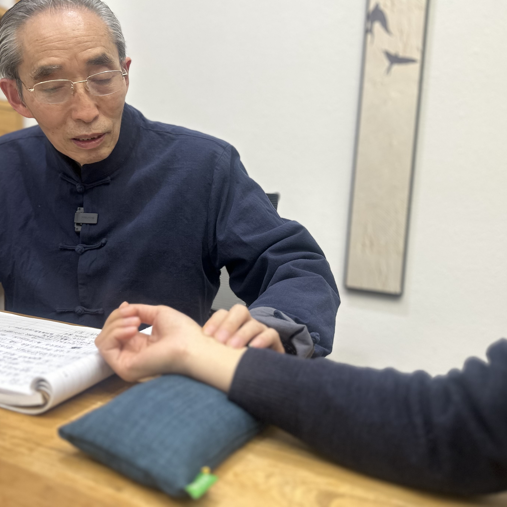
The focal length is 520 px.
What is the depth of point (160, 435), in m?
0.458
